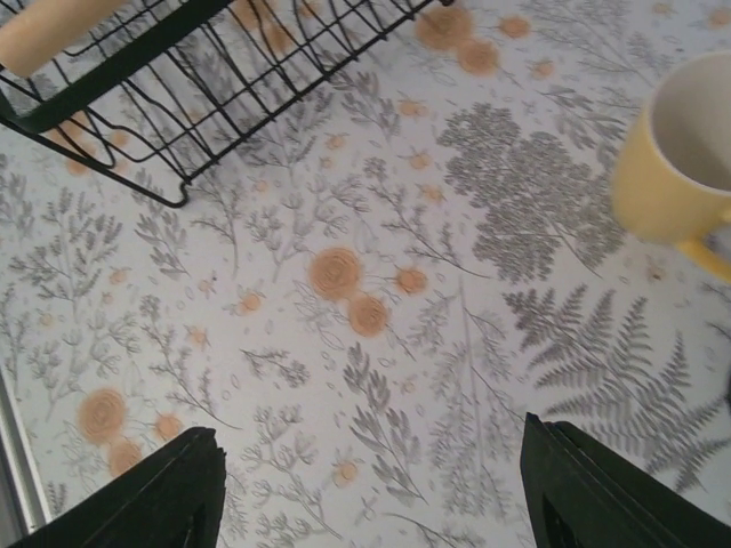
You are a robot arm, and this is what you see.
Q: On which side of the yellow mug, left or right as the camera sees it, should a brace go so it doesn't tip when the gripper pushes it sideways?
A: right
Q: If I nudge the yellow mug horizontally to increase its separation from the gripper, does it move left or right?
A: right
